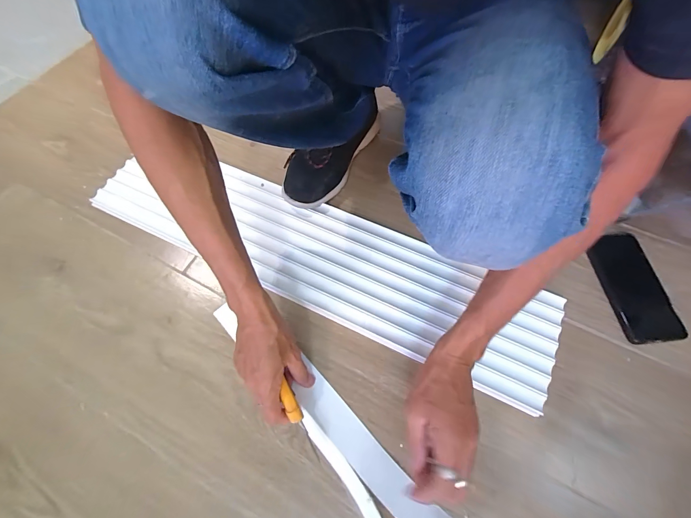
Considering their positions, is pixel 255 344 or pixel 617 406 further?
pixel 617 406

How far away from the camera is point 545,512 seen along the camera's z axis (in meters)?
0.377

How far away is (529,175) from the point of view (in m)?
0.150

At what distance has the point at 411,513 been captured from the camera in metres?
0.341

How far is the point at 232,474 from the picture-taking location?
38.9 centimetres

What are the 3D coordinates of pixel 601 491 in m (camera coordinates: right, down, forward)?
(0.318, 0.288, 0.386)

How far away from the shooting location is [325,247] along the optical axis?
51.2cm

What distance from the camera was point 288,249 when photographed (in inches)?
19.94

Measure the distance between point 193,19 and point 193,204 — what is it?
0.189m

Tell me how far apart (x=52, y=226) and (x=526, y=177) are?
2.338ft

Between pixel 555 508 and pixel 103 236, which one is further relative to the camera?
pixel 103 236

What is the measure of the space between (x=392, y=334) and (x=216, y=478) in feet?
0.946

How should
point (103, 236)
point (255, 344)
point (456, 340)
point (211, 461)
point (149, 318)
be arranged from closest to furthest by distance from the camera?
1. point (456, 340)
2. point (255, 344)
3. point (211, 461)
4. point (149, 318)
5. point (103, 236)

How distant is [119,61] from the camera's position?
184mm

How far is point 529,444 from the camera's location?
40.7 centimetres

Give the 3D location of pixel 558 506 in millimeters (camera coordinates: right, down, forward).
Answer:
(260, 302, 379)

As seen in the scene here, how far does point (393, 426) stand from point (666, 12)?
1.417ft

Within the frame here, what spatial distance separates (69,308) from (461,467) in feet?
1.882

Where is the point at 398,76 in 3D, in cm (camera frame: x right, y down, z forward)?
(7.1, -24.6, 41.9)

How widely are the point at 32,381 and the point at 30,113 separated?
0.558 metres

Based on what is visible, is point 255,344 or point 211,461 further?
point 211,461

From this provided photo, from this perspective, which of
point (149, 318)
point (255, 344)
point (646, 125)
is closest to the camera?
point (646, 125)

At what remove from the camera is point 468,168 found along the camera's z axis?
0.510 ft
